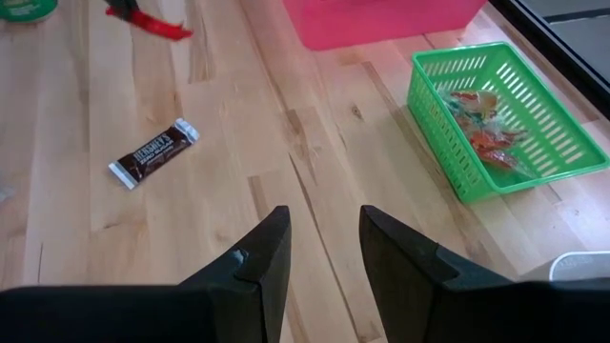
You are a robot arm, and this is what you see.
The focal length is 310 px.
To be in line with the green basket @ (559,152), the fingertips should slide 8.7 inches to the right.
I need to move sideways to line up with the brown bar, and the move is 6.1 inches to the left.
Moving straight along its axis, the tool tip reaches the level of the brown bar after 6.3 inches.
